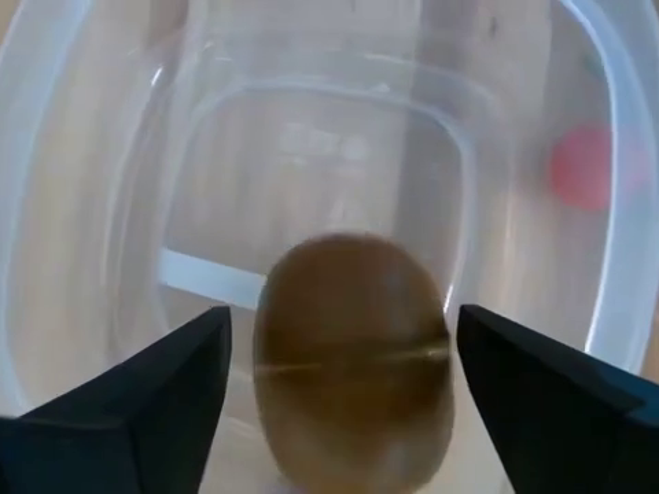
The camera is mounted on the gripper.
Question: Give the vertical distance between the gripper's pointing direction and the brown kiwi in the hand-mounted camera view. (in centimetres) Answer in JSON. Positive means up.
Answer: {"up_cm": -1.0}

